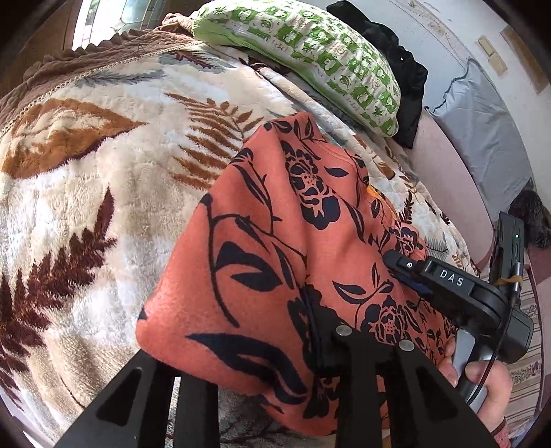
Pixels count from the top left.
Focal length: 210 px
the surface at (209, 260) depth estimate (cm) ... 7.2
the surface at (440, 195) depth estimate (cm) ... 50.5
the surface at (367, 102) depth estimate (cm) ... 33.1
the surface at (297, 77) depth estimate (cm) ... 35.1
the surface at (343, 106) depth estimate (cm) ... 37.0
